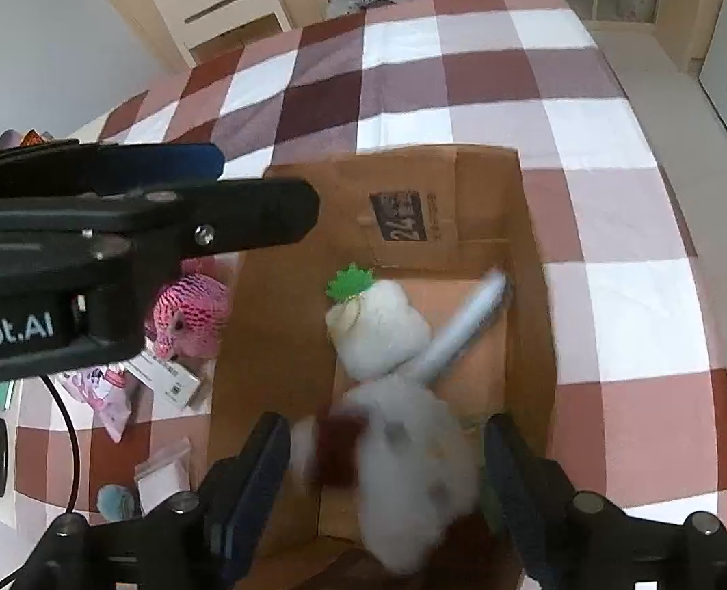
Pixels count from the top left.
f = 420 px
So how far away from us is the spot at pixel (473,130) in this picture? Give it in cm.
approx. 40.3 centimetres
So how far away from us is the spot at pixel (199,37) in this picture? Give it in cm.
approx. 107.4 centimetres
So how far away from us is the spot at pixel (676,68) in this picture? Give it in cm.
approx. 117.1 centimetres
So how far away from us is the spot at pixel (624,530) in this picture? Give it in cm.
approx. 6.0 centimetres
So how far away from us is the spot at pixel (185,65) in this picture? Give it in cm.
approx. 119.8 centimetres
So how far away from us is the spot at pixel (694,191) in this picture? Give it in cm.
approx. 99.3 centimetres
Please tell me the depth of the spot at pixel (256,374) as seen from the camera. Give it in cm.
approx. 23.8 centimetres
